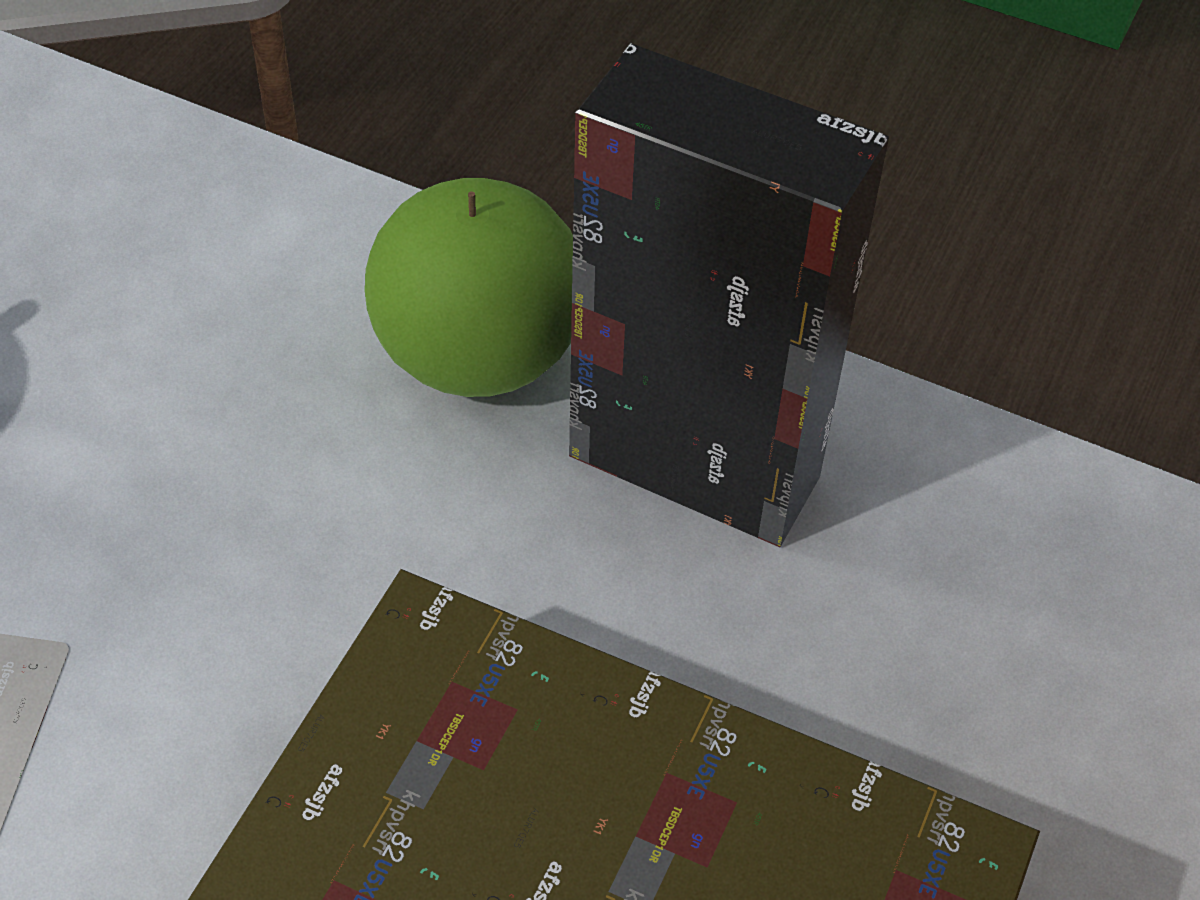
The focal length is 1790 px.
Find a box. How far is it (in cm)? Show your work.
Location: (713, 286)
Opposite edges: (573, 268), (850, 324)
Apparent span = √((850 - 573)² + (324 - 268)²) = 283 px
Actual span ≈ 9.2 cm
Depth = focal length × actual span / apparent span = 1790 × 9.2 / 283 = 58.2 cm
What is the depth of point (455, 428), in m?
0.677
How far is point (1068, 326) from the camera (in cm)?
192.7
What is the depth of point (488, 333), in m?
0.635
